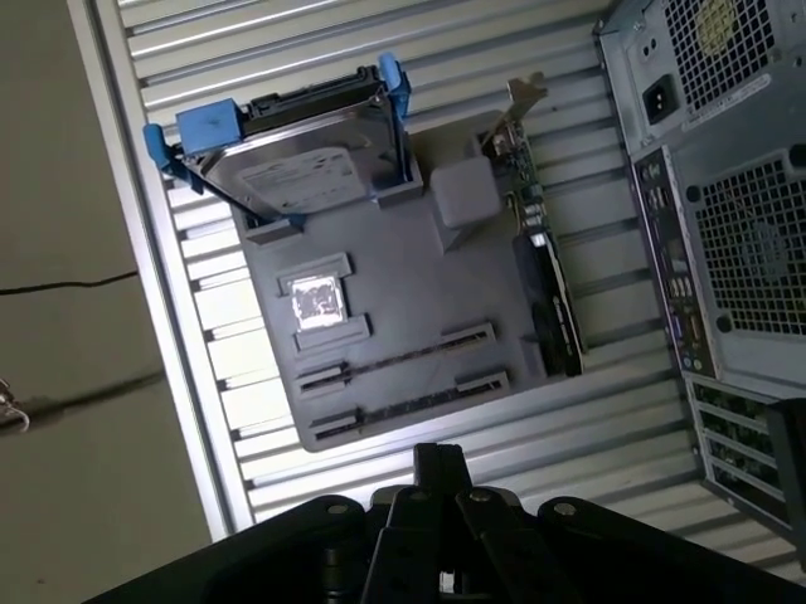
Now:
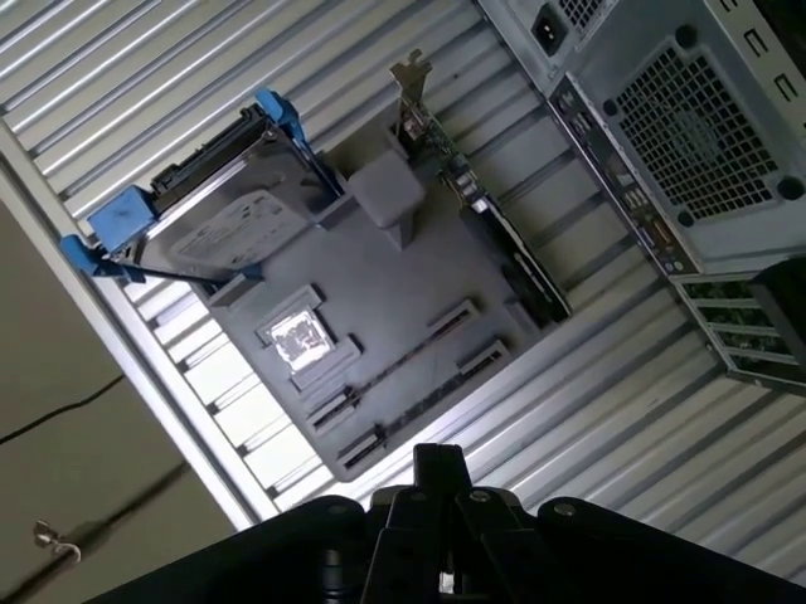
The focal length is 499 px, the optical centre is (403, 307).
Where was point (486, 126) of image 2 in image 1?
[565, 167]
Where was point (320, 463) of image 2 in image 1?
[291, 424]
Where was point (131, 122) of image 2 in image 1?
[233, 37]
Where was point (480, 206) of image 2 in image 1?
[538, 241]
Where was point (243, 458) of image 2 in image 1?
[220, 394]
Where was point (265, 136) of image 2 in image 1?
[372, 100]
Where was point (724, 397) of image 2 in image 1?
[692, 502]
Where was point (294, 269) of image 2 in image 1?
[336, 233]
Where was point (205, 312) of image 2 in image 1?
[237, 242]
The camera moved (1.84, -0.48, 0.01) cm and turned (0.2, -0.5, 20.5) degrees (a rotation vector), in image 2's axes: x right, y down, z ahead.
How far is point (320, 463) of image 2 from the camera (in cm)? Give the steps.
Match in image 1: (291, 424)
Lens distortion: small
Without the rotation = (291, 424) rotated by (-0.2, 0.5, -20.5) degrees = (344, 457)
Disparity in x = 344 - 320 = 24 px
Pixels from centre = 344 - 403 = -59 px
Depth = (focal length × move right - pixels from centre × move ahead) / disparity = (499 × 1.84 - (-59) × 0.01) / 24 = (918.16 - (-0.59)) / 24 = 918.75 / 24 = 38.3 cm
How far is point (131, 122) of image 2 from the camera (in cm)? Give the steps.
Match in image 1: (233, 37)
Lens distortion: small
Without the rotation = (233, 37) rotated by (-0.2, 0.5, -20.5) degrees = (155, 116)
Disparity in x = 155 - 131 = 24 px
Pixels from centre = 155 - 403 = -248 px
Depth = (focal length × move right - pixels from centre × move ahead) / disparity = (499 × 1.84 - (-248) × 0.01) / 24 = (918.16 - (-2.48)) / 24 = 920.64 / 24 = 38.4 cm
